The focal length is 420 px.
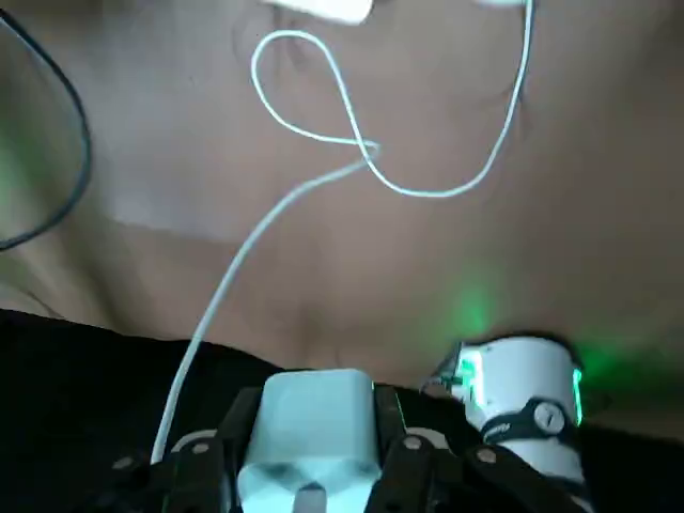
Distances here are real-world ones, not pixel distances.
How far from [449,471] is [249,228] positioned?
0.46 metres

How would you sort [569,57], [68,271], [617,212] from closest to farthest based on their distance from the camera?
1. [569,57]
2. [617,212]
3. [68,271]

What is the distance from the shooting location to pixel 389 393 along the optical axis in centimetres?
13.9

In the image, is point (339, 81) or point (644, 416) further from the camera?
point (644, 416)

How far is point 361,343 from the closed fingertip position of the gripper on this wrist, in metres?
0.54

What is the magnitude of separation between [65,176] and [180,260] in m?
0.17

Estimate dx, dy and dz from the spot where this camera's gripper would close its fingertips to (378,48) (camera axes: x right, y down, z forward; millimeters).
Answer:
(38, -228, 185)

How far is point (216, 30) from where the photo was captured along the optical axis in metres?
0.35

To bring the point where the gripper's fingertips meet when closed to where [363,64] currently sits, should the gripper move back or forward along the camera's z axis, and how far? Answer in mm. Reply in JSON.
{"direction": "forward", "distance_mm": 197}

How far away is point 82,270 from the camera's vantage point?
66.6 cm

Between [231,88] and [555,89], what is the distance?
0.939 feet

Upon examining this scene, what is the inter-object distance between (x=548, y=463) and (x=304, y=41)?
535 millimetres

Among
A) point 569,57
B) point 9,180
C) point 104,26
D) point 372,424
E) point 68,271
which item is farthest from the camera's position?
point 68,271

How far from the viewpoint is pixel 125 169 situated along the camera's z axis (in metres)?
0.49

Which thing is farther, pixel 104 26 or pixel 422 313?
pixel 422 313

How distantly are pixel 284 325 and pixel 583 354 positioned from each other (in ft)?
1.50

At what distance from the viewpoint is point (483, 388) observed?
1.958ft

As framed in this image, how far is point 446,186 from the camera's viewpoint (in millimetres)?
430

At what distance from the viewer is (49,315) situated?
0.81 meters

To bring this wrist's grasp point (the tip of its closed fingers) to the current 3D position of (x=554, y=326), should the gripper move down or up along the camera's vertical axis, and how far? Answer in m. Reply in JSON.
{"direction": "down", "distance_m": 0.040}

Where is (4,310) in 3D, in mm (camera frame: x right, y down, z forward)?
(-662, 102, 802)

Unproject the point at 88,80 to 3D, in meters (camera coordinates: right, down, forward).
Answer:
(-0.253, -0.177, 0.407)

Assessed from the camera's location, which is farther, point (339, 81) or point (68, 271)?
point (68, 271)

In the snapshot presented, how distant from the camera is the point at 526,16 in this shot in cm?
30.7

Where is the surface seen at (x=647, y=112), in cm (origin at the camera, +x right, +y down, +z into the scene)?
(25.3, -12.2, 34.2)

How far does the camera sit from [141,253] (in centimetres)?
60.5

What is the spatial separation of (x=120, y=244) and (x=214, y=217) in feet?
0.59
